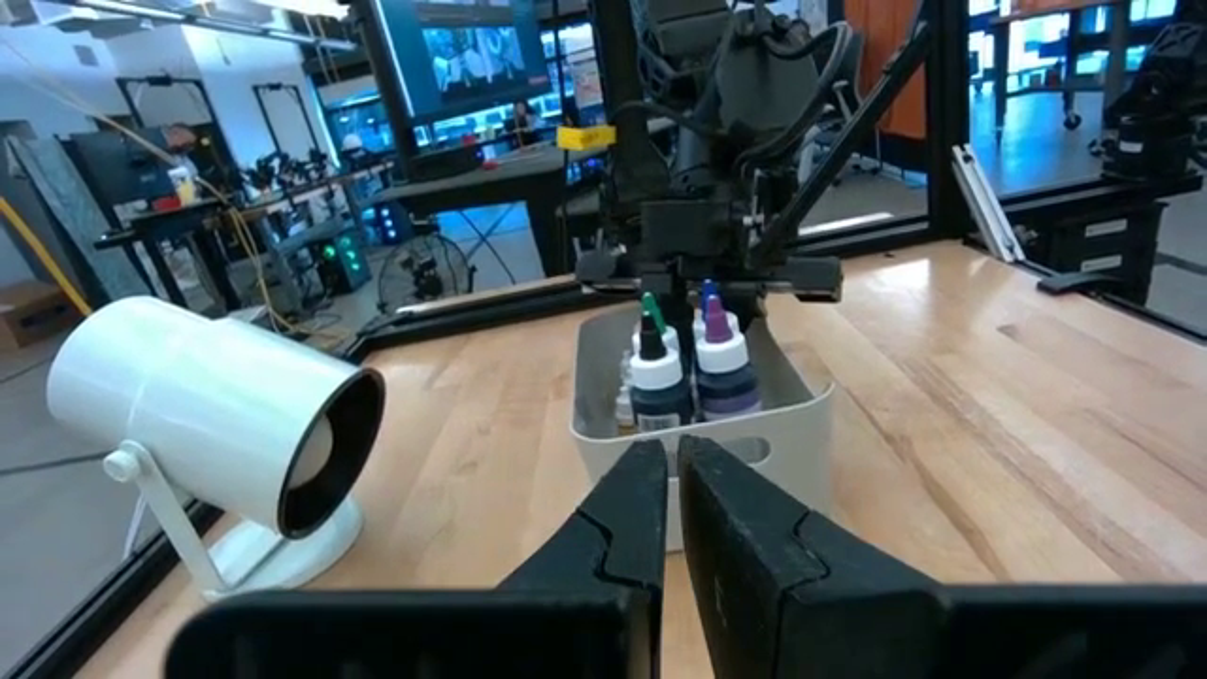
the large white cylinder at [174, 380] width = 9.8 centimetres
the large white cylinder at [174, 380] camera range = 33.4 centimetres
